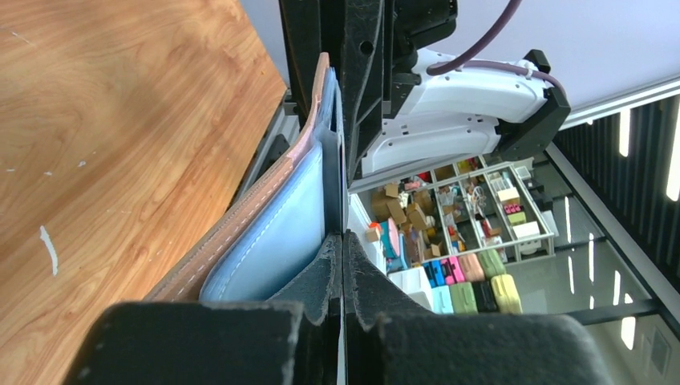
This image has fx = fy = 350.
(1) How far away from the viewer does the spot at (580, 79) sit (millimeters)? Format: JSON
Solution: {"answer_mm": 718}
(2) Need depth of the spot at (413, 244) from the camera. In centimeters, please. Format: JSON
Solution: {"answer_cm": 423.3}
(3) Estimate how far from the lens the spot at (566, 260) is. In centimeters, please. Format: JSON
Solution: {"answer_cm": 434.2}
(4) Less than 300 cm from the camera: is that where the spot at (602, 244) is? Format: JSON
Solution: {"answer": false}
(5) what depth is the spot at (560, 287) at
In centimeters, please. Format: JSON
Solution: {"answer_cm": 424.4}
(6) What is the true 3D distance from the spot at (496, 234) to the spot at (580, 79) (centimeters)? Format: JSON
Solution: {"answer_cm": 405.2}
